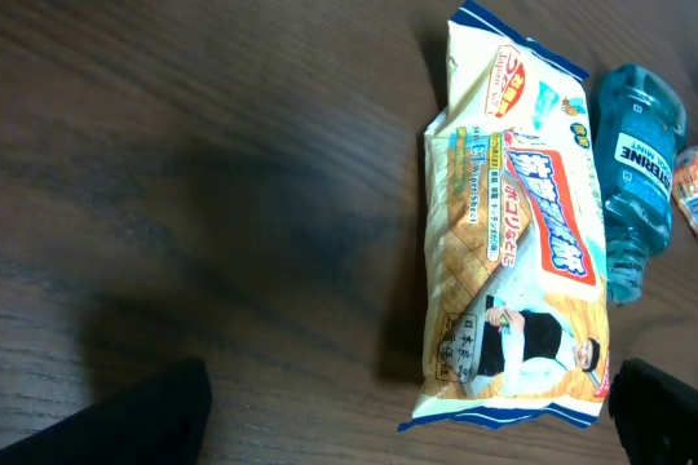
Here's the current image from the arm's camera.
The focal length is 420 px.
the snack packet at (515,355) left/right from fingers: 4.5cm right
required vertical gripper shift to the bottle at (641,118), wrist frame: 1.8cm up
lateral correction for the bottle at (641,118): 16.1cm right
distance from camera to the bottle at (641,118): 28.5cm
approach-axis distance from the fingertips to the snack packet at (515,355): 6.1cm
